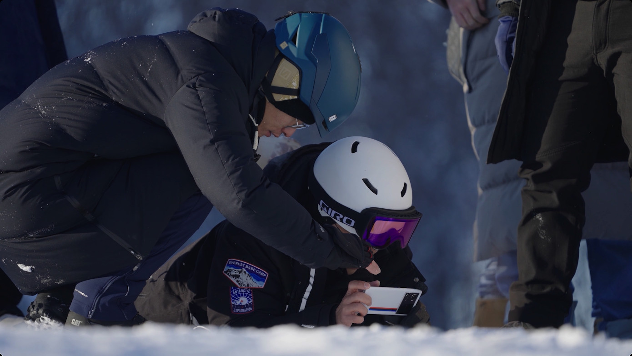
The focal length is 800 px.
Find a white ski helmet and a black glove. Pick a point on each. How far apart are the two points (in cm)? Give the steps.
White ski helmet: pixel (364, 189), depth ≈ 199.0 cm
Black glove: pixel (346, 250), depth ≈ 166.0 cm
Difference in the image plane ≈ 13.3 cm
Depth difference = 199.0 - 166.0 = 33.0 cm
Total distance = √(difference in the image plane² + depth difference²) = √(13.3² + 33.0²) = 35.6 cm
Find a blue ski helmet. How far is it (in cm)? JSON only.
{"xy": [321, 65], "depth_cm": 170.5}
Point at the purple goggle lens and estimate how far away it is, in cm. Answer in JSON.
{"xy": [390, 231], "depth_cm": 197.1}
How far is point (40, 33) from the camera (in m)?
2.517
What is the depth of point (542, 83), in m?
1.895
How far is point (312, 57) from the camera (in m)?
1.691
